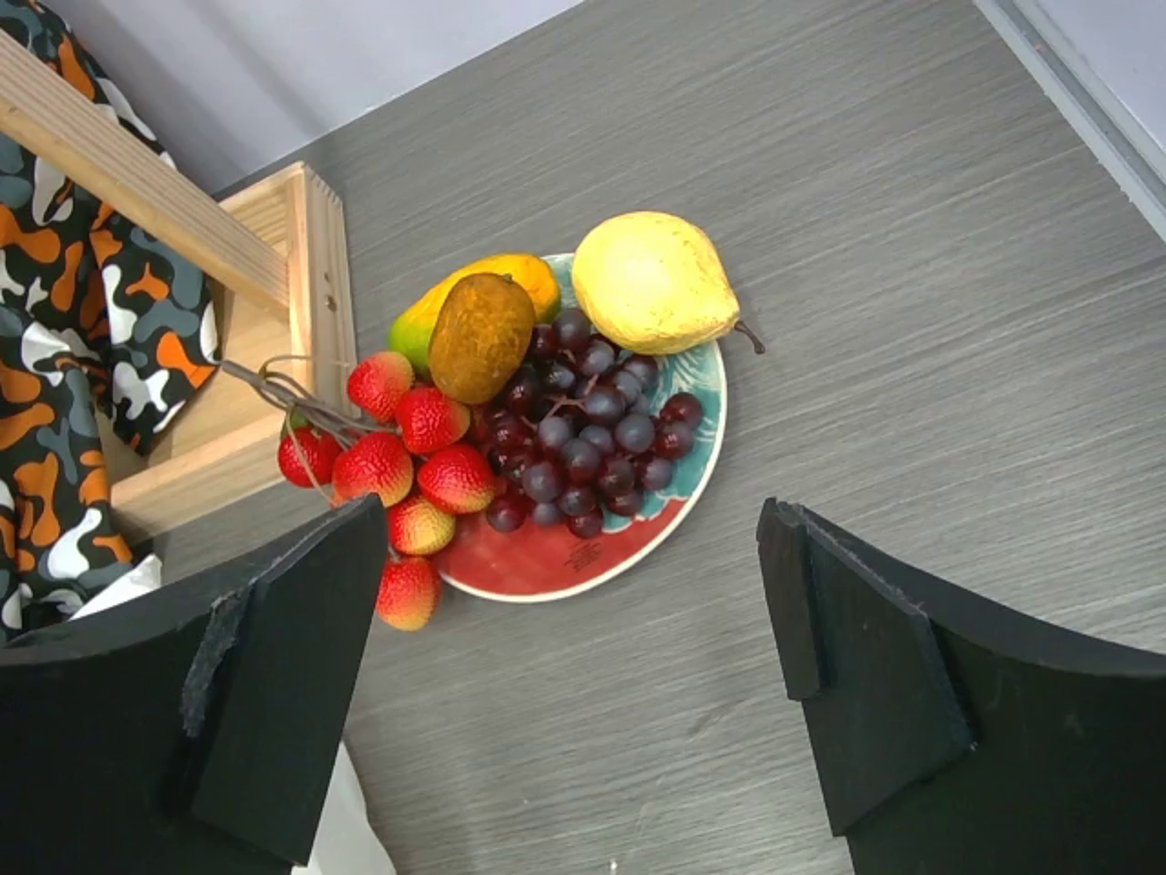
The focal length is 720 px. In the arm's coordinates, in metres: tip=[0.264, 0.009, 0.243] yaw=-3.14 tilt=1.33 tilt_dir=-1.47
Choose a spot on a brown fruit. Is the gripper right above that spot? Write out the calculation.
Brown fruit: at (481, 338)
Going straight down, the gripper lands at: (752, 663)
Gap right in the picture ≈ -0.100 m
Gap up in the picture ≈ 0.143 m
Picture right, in the arm's axes = (cos(yaw), sin(yaw)) = (cos(-3.14), sin(-3.14)) = (-1.000, -0.002)
Picture up, in the arm's axes = (-sin(yaw), cos(yaw)) = (0.002, -1.000)
Move = gap right × picture right + gap up × picture up = -0.100 × (-1.000, -0.002) + 0.143 × (0.002, -1.000) = (0.100, -0.143) m
Target = tip + move = (0.264, 0.009) + (0.100, -0.143) = (0.364, -0.134) m
Distance to move = √(0.100² + (-0.143)²) = 0.174 m
Lined up (within 0.02 m)? 0.174 ≥ 0.02, so no
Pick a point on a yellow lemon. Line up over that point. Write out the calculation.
Yellow lemon: at (653, 283)
Going straight down, the gripper lands at: (752, 663)
Gap right in the picture ≈ -0.017 m
Gap up in the picture ≈ 0.162 m
Picture right, in the arm's axes = (cos(yaw), sin(yaw)) = (cos(-3.14), sin(-3.14)) = (-1.000, -0.002)
Picture up, in the arm's axes = (-sin(yaw), cos(yaw)) = (0.002, -1.000)
Move = gap right × picture right + gap up × picture up = -0.017 × (-1.000, -0.002) + 0.162 × (0.002, -1.000) = (0.017, -0.162) m
Target = tip + move = (0.264, 0.009) + (0.017, -0.162) = (0.281, -0.153) m
Distance to move = √(0.017² + (-0.162)²) = 0.163 m
Lined up before moving (within 0.02 m)? 0.163 ≥ 0.02, so no
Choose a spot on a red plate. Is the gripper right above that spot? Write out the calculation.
Red plate: at (565, 556)
Going straight down, the gripper lands at: (752, 663)
Gap right in the picture ≈ -0.090 m
Gap up in the picture ≈ 0.056 m
Picture right, in the arm's axes = (cos(yaw), sin(yaw)) = (cos(-3.14), sin(-3.14)) = (-1.000, -0.002)
Picture up, in the arm's axes = (-sin(yaw), cos(yaw)) = (0.002, -1.000)
Move = gap right × picture right + gap up × picture up = -0.090 × (-1.000, -0.002) + 0.056 × (0.002, -1.000) = (0.090, -0.056) m
Target = tip + move = (0.264, 0.009) + (0.090, -0.056) = (0.354, -0.047) m
Distance to move = √(0.090² + (-0.056)²) = 0.106 m
Lined up (within 0.02 m)? 0.106 ≥ 0.02, so no
